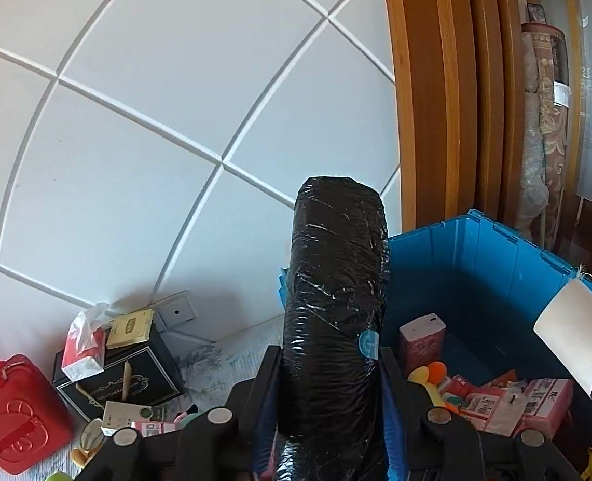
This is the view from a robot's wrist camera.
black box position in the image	(119, 380)
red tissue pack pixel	(82, 343)
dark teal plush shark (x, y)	not in this picture
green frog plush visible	no
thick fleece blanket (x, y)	thick fleece blanket not visible
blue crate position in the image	(497, 265)
